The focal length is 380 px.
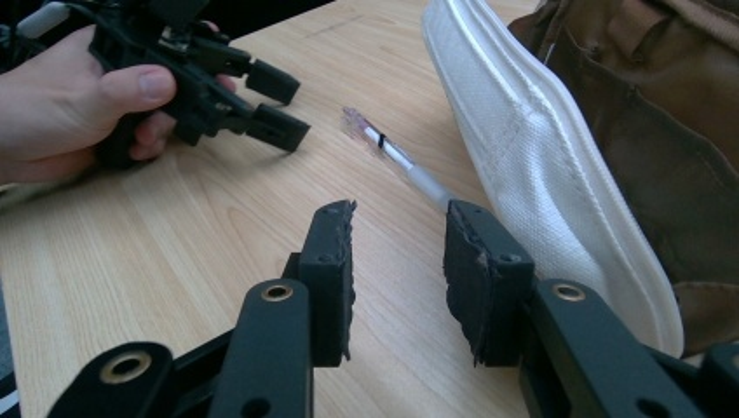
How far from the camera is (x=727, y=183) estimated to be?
0.458 ft

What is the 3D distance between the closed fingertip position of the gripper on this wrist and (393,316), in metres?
0.080

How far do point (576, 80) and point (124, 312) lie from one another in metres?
0.282

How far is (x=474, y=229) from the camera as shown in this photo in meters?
0.088

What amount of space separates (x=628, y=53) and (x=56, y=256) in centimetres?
33.7

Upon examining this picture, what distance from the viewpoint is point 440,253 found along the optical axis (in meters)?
0.201

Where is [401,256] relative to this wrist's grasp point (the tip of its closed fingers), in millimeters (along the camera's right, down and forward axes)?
(9, 17, 90)

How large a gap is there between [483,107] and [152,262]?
0.200m

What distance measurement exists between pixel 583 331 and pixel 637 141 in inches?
6.38

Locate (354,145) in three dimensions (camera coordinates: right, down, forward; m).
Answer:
(-0.010, -0.047, 0.276)

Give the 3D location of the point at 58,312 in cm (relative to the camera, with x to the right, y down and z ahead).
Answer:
(-16.7, 5.6, 20.3)

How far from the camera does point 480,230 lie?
0.291ft

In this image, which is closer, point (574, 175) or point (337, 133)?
point (574, 175)

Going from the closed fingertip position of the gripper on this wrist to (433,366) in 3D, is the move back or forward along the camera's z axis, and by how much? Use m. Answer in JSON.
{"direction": "forward", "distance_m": 0.049}

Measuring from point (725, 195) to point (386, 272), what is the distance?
141mm

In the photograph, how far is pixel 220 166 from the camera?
277mm

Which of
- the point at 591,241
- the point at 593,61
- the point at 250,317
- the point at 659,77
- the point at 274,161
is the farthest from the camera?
the point at 274,161

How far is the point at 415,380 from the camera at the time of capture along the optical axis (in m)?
0.158

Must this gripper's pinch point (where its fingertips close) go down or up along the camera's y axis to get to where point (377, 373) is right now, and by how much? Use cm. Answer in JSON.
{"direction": "down", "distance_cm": 6.2}

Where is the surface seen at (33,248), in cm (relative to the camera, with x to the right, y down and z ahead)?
(-21.3, 2.4, 24.0)

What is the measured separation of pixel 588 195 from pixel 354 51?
34.3 cm

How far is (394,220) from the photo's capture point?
221mm

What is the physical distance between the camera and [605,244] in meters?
0.091

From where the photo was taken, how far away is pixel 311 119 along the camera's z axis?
308 millimetres

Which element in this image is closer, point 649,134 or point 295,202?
point 649,134

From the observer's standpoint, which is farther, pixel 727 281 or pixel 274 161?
pixel 274 161

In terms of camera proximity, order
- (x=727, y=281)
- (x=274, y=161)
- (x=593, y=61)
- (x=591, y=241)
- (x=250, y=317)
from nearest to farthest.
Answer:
1. (x=250, y=317)
2. (x=591, y=241)
3. (x=727, y=281)
4. (x=593, y=61)
5. (x=274, y=161)
